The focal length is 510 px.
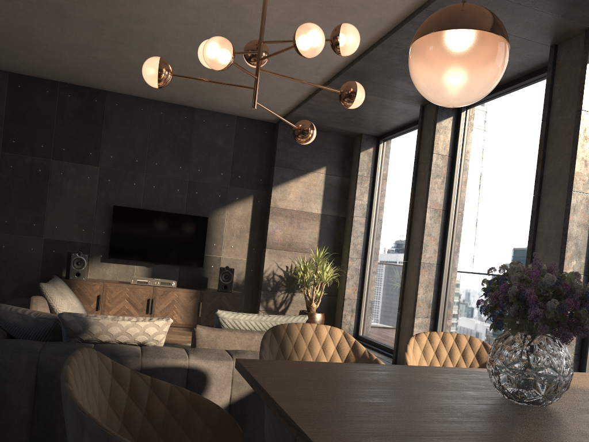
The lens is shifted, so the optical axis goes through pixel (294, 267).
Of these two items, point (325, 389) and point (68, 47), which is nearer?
point (325, 389)

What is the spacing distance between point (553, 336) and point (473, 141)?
4522 mm

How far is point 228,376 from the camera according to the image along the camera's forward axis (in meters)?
2.41

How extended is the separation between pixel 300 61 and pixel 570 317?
439 cm

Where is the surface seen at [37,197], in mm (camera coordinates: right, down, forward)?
(-3316, -907, 6543)

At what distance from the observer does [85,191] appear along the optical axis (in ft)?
22.1

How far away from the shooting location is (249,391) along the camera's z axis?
243cm

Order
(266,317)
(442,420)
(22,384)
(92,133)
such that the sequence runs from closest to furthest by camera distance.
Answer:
1. (442,420)
2. (22,384)
3. (266,317)
4. (92,133)

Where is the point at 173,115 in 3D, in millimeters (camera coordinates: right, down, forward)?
(-1666, -2095, 7023)

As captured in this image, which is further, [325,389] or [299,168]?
[299,168]

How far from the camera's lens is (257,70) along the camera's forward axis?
11.0ft

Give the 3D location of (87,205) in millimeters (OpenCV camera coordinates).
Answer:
(-2742, -827, 6736)

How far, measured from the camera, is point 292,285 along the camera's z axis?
7.21 m

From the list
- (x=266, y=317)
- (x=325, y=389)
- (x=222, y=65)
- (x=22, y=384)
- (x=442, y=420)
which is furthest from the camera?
(x=222, y=65)

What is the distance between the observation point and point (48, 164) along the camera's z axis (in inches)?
258

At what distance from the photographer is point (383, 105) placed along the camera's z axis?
599cm

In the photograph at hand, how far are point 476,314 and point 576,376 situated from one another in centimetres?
328

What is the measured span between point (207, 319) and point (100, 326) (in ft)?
14.4

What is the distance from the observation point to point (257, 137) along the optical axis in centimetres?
740

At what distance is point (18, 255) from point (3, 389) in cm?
503

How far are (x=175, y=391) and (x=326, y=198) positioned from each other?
6.38 metres

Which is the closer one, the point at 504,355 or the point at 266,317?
the point at 504,355

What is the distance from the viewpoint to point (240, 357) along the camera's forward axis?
2480 mm
